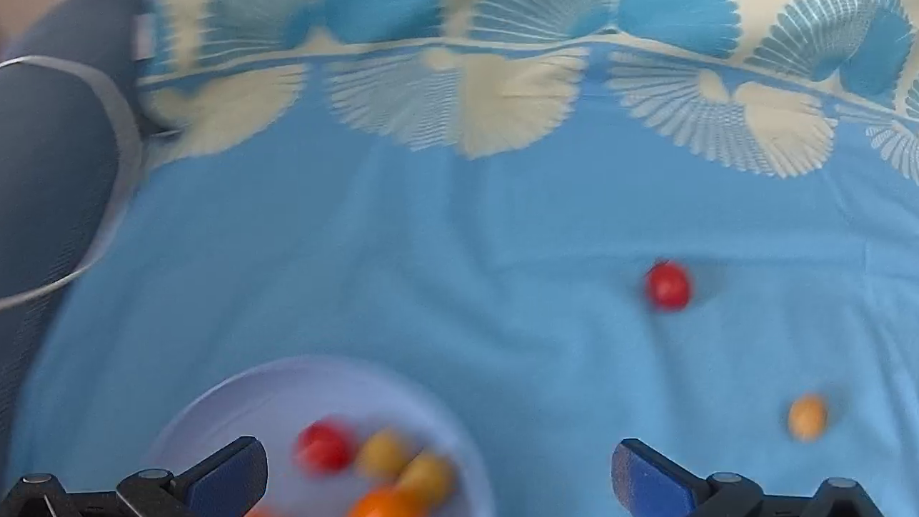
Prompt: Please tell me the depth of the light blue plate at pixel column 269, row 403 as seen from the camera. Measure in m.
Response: 0.294 meters

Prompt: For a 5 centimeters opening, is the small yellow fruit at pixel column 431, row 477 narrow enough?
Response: yes

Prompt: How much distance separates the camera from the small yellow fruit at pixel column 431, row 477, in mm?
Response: 259 millimeters

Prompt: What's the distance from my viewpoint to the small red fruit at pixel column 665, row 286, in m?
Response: 0.324 meters

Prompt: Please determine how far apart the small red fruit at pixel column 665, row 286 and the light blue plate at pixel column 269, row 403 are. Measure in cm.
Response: 25.7 centimeters

